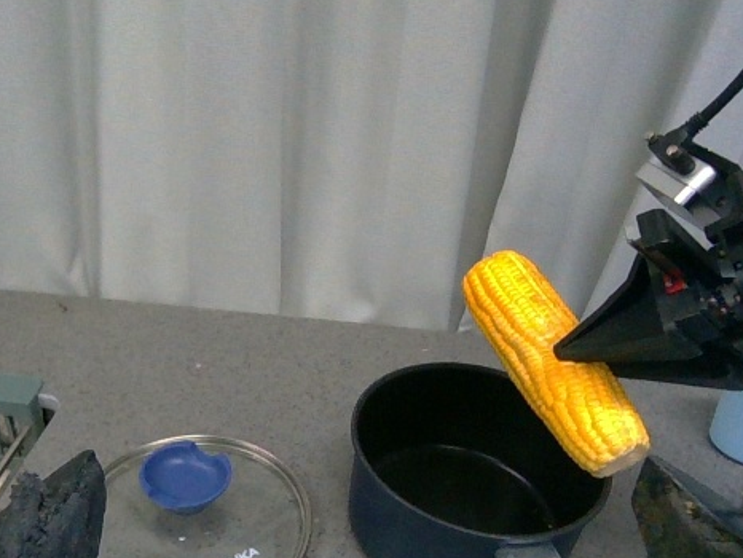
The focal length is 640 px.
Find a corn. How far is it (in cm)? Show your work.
Pixel: (520, 313)
Edge pixels: (484, 260), (623, 468)
Apparent size = sqrt((623 - 484)^2 + (468 - 260)^2) = 250 px
Actual size: about 13.7 cm
Distance = focal length * actual size / apparent size = 640 * 13.7 / 250 = 35.1 cm
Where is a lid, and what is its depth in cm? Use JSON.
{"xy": [204, 536], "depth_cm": 45.1}
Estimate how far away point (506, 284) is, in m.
0.360
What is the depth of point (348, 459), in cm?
52.7
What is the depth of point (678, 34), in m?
0.539
